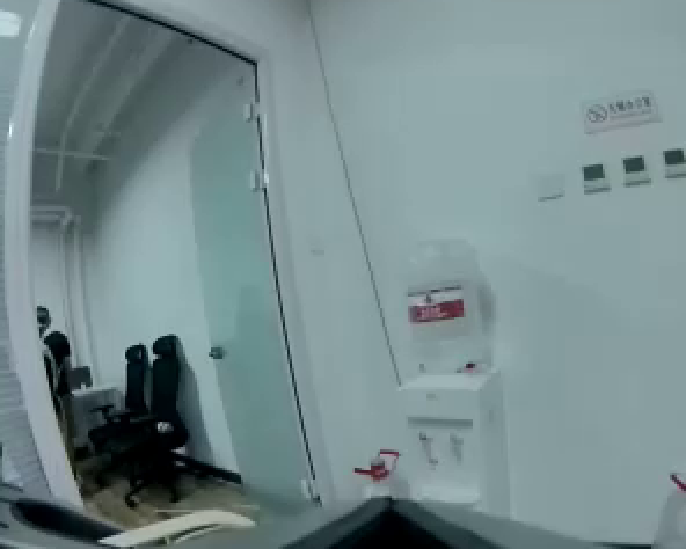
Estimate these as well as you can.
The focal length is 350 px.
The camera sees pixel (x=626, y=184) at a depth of 848 mm.
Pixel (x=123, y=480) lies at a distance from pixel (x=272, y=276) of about 2408 mm.
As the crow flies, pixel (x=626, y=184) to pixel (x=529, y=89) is 454 mm.
